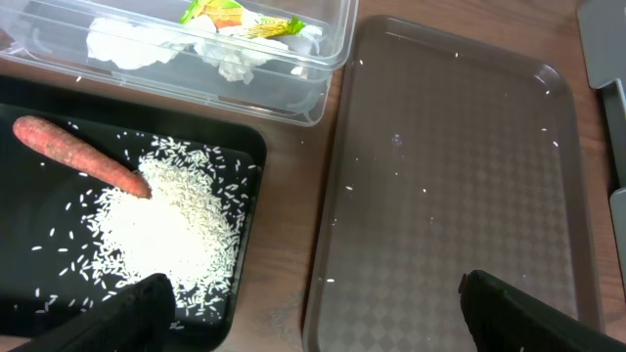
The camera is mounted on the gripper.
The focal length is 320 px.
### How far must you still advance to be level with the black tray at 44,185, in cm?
About 17.3cm, forward only.

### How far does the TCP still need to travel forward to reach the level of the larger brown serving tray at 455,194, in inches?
I'd say 9.2in.

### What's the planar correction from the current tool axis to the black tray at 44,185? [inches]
The in-plane displacement from the gripper axis to the black tray at 44,185 amounts to 9.4in to the left and 2.2in down.

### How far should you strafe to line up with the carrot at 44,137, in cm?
Best guess: 22.9cm to the left.

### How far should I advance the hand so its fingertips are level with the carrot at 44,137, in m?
About 0.182m along the axis.

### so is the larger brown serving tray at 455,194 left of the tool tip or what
no

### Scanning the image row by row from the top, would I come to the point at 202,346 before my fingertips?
No.

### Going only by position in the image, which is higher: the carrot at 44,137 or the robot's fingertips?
In the image, the carrot at 44,137 appears higher than the robot's fingertips.

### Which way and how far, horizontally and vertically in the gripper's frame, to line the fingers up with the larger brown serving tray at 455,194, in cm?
Move the gripper 15.3cm to the right and 9.8cm down.

